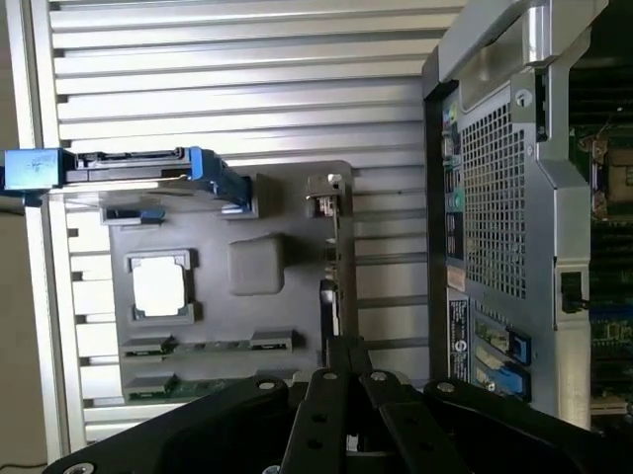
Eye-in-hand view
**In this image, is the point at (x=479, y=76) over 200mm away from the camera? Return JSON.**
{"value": true}

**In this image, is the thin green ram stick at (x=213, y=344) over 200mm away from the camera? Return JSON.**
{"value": true}

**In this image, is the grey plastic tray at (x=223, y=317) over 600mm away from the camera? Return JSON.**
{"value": false}

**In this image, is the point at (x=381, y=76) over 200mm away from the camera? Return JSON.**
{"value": true}

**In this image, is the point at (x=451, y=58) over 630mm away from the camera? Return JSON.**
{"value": false}

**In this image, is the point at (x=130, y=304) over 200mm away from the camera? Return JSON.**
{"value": true}

